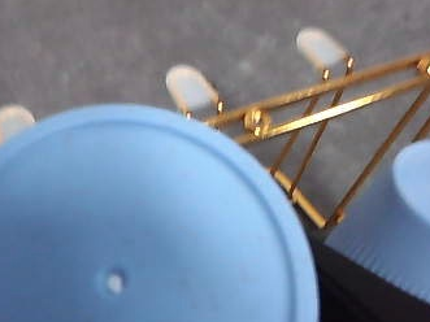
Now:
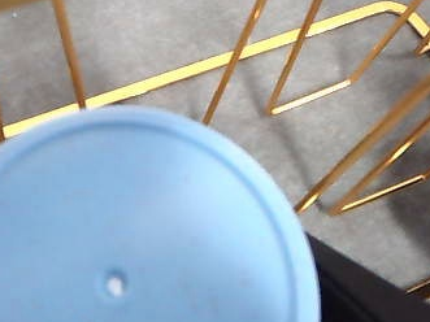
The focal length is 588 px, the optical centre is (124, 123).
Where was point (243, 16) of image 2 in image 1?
hidden
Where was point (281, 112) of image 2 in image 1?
hidden
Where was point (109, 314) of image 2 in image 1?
moved
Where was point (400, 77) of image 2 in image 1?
hidden
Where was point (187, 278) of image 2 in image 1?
moved
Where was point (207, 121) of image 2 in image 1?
hidden
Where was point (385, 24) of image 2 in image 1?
hidden
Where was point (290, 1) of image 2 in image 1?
hidden
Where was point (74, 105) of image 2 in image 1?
hidden
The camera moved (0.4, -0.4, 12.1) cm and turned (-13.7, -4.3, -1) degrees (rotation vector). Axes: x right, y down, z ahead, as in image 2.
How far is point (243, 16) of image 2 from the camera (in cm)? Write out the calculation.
Match in image 1: hidden, so can't triangulate
Depth by eye ≈ 29.3 cm
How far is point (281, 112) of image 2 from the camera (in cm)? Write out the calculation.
Match in image 1: hidden, so can't triangulate
Depth by eye ≈ 26.8 cm
